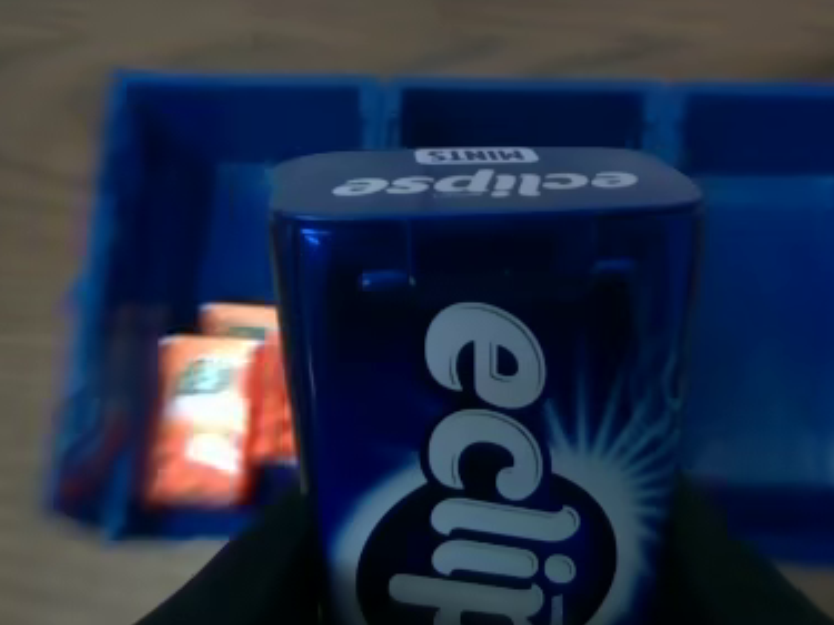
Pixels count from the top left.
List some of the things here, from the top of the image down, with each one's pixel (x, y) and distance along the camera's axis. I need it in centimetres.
1. orange snack packet: [272, 437]; 27.5 cm
2. orange snack packet: [199, 452]; 27.1 cm

